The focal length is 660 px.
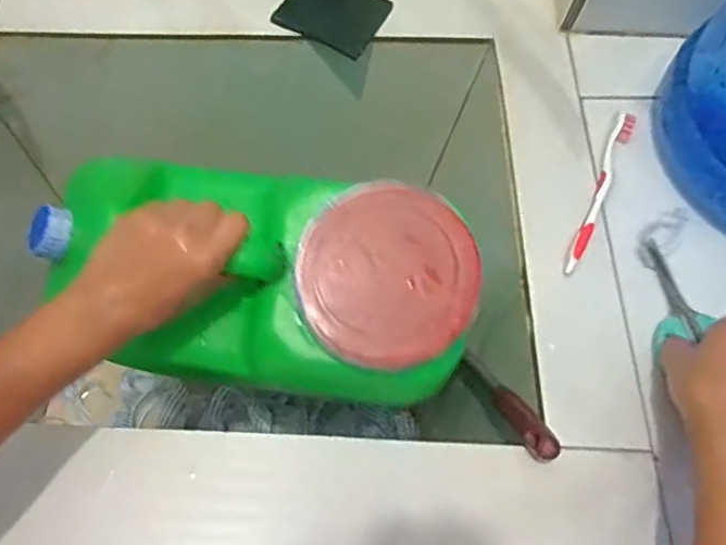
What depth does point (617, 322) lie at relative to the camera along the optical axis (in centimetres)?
57.0

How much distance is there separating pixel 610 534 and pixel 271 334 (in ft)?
0.900

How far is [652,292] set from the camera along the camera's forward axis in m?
0.582

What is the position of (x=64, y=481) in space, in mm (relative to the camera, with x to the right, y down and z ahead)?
(-228, 160, 475)

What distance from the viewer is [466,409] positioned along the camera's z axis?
71.2 centimetres

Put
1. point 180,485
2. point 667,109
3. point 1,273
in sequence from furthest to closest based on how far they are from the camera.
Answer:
point 1,273 → point 667,109 → point 180,485

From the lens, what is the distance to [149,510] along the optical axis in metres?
0.481

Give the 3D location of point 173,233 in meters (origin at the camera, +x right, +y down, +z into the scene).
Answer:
(-0.121, -0.025, 0.403)

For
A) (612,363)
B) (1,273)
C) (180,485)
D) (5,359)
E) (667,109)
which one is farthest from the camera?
(1,273)

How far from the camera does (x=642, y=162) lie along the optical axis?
2.057 ft

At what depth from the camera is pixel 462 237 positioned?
44.0 cm

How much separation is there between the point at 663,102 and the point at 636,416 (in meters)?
0.276

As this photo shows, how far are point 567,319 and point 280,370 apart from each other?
24.1 centimetres

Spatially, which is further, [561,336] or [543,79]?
[543,79]

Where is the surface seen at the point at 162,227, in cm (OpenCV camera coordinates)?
(-12.8, -2.8, 40.1)

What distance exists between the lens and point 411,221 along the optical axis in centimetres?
44.0

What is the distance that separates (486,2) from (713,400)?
17.08 inches

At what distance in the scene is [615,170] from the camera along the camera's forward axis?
24.63 inches

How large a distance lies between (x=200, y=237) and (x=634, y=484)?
361 mm

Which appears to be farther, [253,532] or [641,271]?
[641,271]

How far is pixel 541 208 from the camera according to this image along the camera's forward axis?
0.607 metres

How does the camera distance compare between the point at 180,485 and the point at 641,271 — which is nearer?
the point at 180,485

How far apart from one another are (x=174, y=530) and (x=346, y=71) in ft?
1.593
